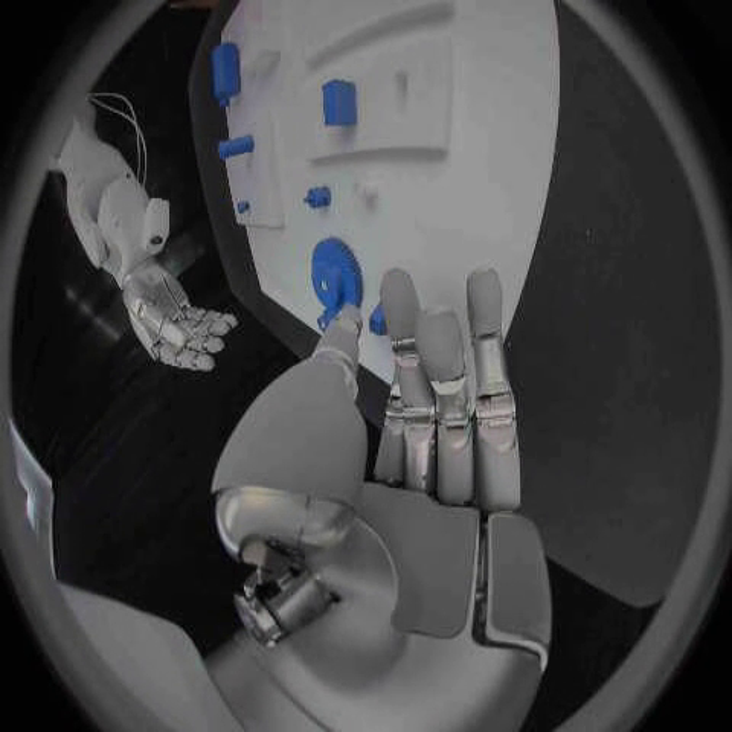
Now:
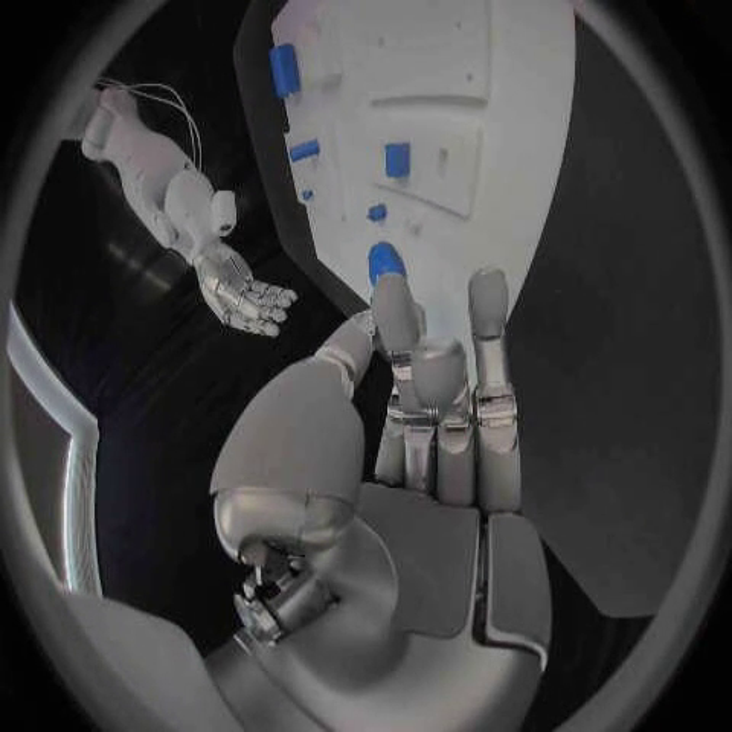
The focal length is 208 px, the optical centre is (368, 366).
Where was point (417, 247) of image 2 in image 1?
[372, 228]
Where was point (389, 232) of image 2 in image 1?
[335, 220]
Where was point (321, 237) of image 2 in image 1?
[260, 259]
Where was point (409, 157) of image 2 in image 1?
[355, 102]
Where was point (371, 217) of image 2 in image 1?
[310, 199]
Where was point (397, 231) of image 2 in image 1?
[345, 213]
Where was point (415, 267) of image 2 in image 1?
[372, 258]
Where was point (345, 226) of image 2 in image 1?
[284, 234]
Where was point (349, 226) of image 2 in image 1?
[289, 232]
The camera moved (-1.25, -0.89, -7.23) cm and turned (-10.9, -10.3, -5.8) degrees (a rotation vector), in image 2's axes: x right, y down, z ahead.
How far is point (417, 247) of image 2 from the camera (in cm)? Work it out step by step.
Match in image 1: (372, 228)
Lens distortion: too large to triangulate
Depth ≈ 19.0 cm
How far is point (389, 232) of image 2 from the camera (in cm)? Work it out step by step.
Match in image 1: (335, 220)
Lens distortion: too large to triangulate
Depth ≈ 20.8 cm
